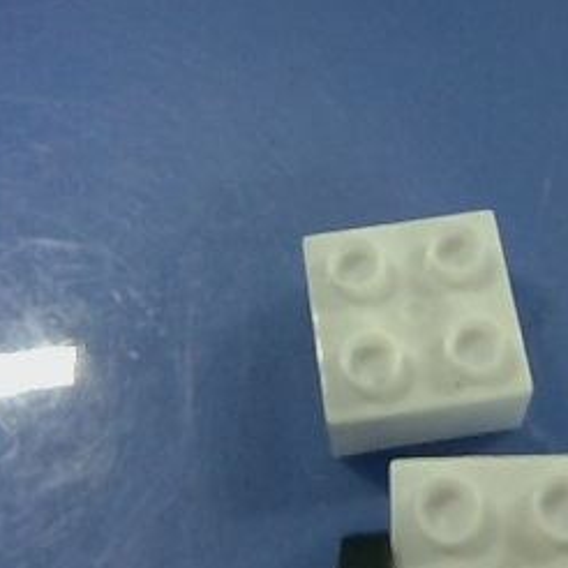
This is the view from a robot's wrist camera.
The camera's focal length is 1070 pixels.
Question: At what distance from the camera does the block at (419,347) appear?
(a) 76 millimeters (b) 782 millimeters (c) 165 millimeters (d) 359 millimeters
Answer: c

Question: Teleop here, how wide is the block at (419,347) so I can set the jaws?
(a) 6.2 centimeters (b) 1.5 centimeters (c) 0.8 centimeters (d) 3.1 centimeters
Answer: d

